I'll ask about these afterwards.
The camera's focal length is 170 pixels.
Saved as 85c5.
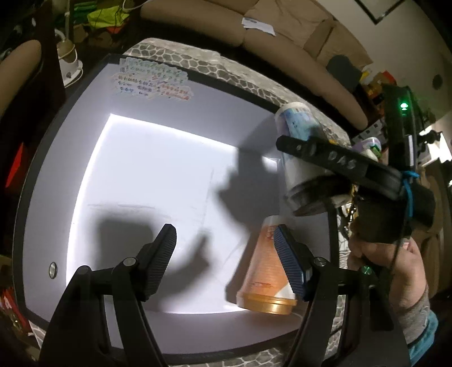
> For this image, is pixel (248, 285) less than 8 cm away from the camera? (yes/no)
No.
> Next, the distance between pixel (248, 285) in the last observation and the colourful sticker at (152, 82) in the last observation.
My estimate is 28.2 cm.
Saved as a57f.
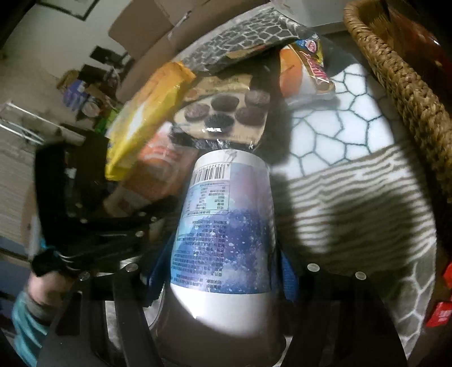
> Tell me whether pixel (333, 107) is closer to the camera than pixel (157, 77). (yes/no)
Yes.
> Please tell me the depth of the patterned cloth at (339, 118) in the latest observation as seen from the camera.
12.0 cm, roughly.
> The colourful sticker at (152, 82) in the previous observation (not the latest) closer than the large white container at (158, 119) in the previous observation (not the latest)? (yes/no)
Yes.
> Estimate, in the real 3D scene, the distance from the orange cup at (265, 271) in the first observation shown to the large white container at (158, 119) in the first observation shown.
approx 26.5 cm
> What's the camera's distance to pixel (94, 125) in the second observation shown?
About 156.5 cm.
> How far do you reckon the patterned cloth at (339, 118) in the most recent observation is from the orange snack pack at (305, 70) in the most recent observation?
That's roughly 5.1 cm.
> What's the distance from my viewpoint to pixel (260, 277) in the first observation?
I'd estimate 18.4 cm.
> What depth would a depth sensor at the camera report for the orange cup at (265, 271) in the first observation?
Looks like 18.6 cm.
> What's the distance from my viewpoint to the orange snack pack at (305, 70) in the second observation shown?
Roughly 11.0 cm from the viewpoint.
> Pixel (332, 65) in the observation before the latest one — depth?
That's 104.0 cm.
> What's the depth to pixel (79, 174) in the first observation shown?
Close to 17.0 cm.
